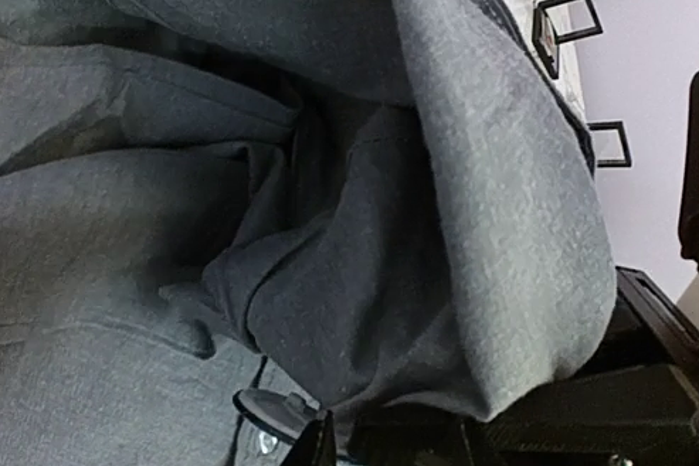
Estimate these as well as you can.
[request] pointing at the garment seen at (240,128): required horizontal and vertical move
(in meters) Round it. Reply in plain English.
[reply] Roughly 0.05 metres left and 0.04 metres up.
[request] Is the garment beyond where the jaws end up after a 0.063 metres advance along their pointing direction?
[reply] yep
